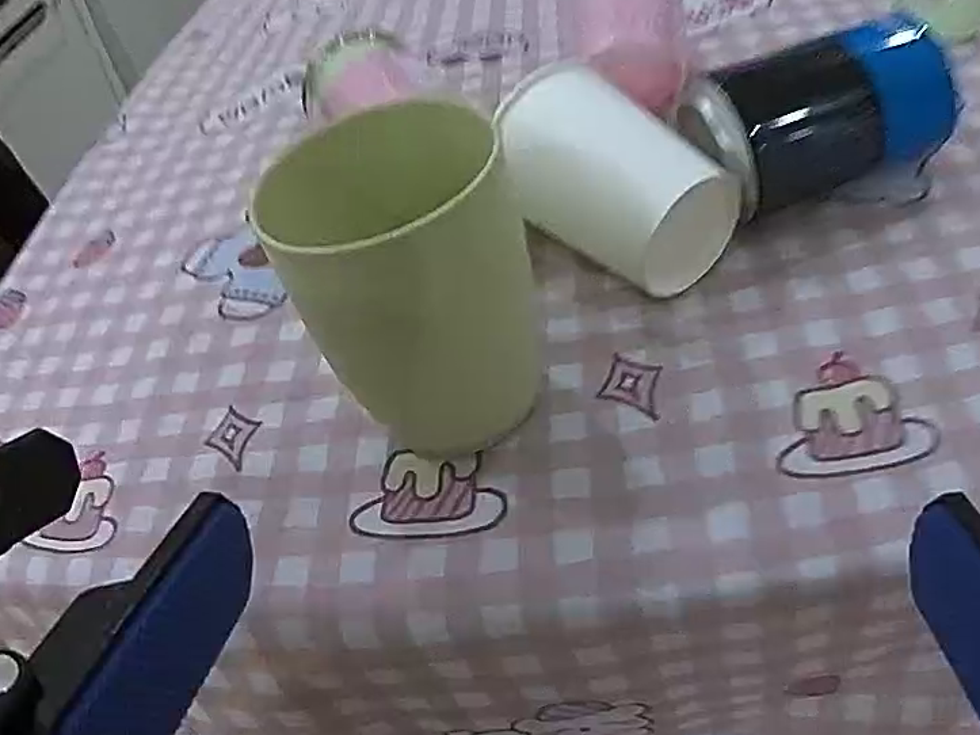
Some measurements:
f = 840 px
> How wide does the black-and-blue can at (809, 117) measure in centimetres? No need to be exact. Answer in JSON.
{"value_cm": 6}
> How far do you reckon the pink cup at (629, 12) is from the black-and-blue can at (809, 117) in centimetres? No need to be exact. Answer in JSON.
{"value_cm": 13}
